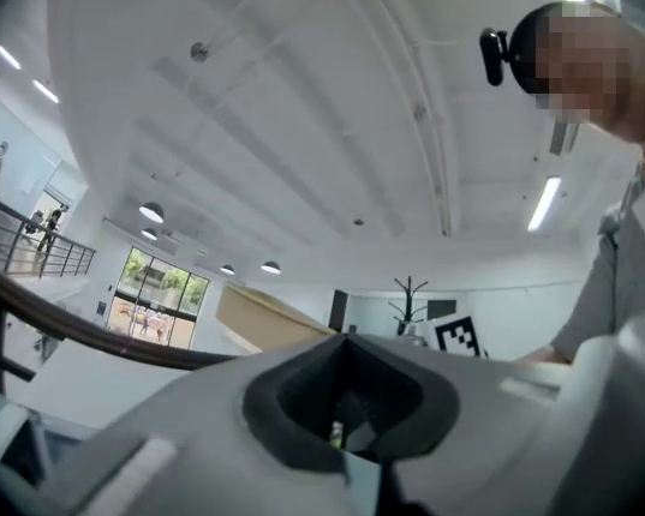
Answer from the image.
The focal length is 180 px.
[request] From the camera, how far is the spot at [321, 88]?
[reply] ~1.754 m
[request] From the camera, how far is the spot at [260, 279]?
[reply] ~6.940 m
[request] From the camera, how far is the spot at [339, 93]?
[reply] ~1.769 m
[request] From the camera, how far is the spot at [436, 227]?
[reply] ~3.759 m
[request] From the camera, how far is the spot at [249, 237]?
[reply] ~5.705 m
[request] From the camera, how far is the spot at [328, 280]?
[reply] ~5.116 m
